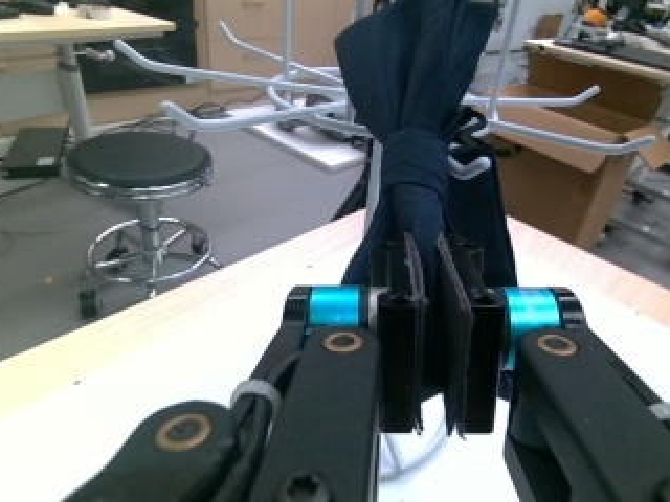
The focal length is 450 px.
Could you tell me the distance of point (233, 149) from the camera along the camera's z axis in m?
2.300

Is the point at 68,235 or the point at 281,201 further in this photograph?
the point at 281,201

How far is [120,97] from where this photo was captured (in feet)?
8.262

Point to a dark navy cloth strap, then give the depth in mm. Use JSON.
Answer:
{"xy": [413, 137], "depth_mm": 125}

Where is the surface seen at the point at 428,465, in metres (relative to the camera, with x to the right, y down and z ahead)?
(0.058, 0.132, 0.275)

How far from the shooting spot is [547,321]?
0.253ft

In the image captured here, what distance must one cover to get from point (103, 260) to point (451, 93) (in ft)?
4.821

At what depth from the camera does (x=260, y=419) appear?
63mm

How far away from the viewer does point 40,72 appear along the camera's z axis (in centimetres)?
160.2

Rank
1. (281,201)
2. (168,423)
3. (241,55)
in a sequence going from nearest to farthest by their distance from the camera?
(168,423)
(281,201)
(241,55)

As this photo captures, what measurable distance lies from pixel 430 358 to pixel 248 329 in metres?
0.290

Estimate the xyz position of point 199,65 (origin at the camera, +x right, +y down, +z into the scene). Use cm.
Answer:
(-74.8, -103.8, 260.1)

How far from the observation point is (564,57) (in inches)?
64.12

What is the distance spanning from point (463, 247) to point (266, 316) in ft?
0.963

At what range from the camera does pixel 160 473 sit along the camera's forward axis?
0.167ft

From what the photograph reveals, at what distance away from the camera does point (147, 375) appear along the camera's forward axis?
12.49 inches

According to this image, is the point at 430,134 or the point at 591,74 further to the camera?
the point at 591,74

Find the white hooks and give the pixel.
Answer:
[522,130]

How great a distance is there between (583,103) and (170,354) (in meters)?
1.853
